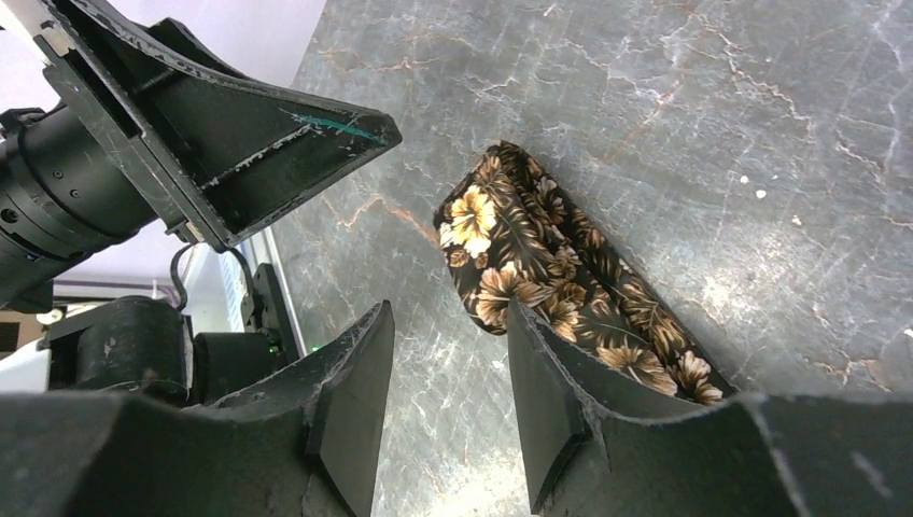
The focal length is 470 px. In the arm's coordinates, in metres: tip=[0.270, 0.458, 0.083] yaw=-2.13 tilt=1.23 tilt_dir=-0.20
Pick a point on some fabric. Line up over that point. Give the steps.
Fabric: at (524, 247)
Where the gripper would land: (572, 321)
Gap right in the image ≈ 0.007 m, ignoring height (the point only appears left of the landing spot because of the viewpoint)
Gap up in the image ≈ 0.026 m
Image right, in the arm's axes = (cos(yaw), sin(yaw)) = (cos(-2.13), sin(-2.13)) = (-0.531, -0.848)
Image up, in the arm's axes = (-sin(yaw), cos(yaw)) = (0.848, -0.531)
Move = gap right × image right + gap up × image up = 0.007 × (-0.531, -0.848) + 0.026 × (0.848, -0.531) = (0.018, -0.020) m
Target = tip + move = (0.270, 0.458) + (0.018, -0.020) = (0.288, 0.438) m
Length of the move = √(0.018² + (-0.020)²) = 0.027 m
Lined up already (within 0.02 m)? 0.027 ≥ 0.02, so no
